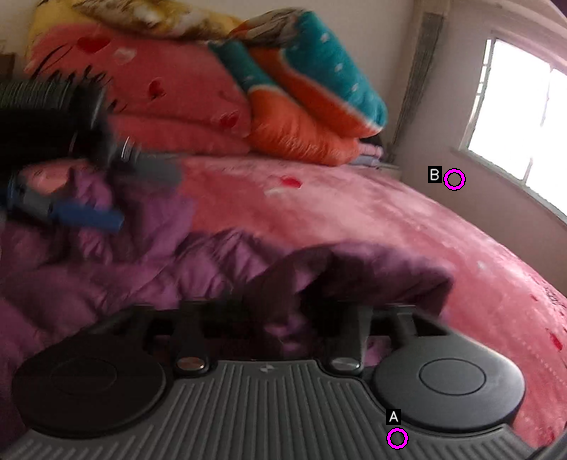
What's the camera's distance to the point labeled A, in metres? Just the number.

0.04

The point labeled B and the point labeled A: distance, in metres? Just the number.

2.26

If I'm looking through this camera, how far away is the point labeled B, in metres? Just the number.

1.78

